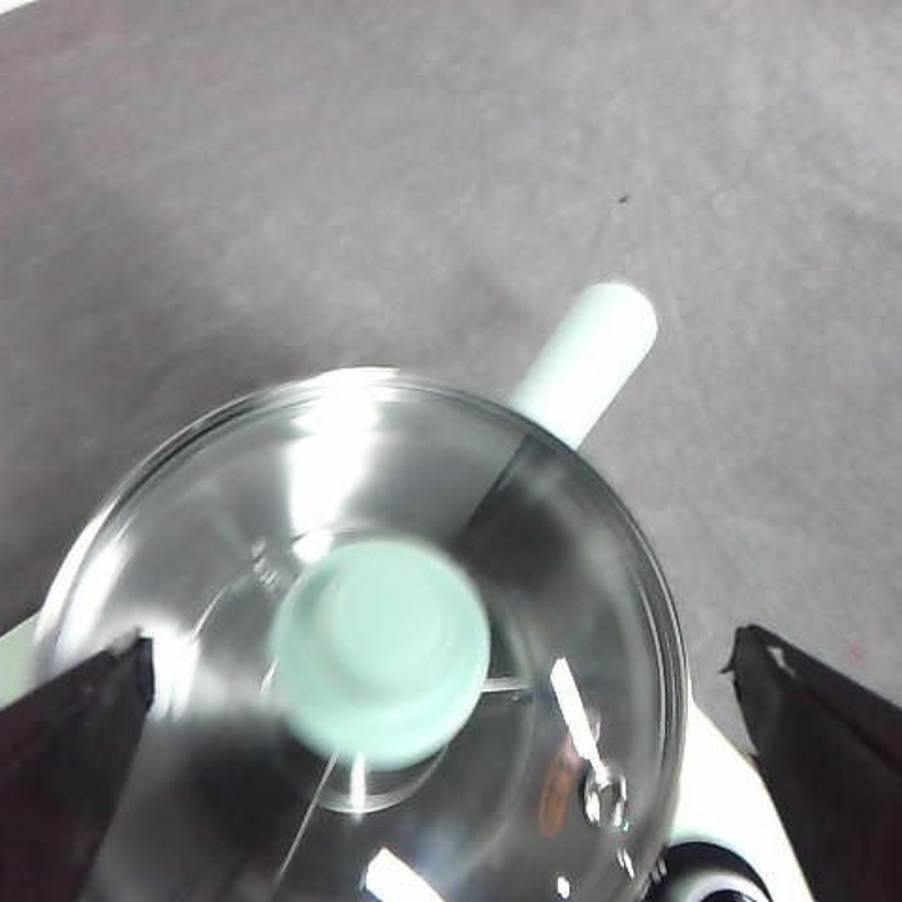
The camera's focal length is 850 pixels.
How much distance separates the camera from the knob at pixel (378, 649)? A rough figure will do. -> 17 centimeters
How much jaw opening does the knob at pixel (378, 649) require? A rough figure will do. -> 5 centimeters
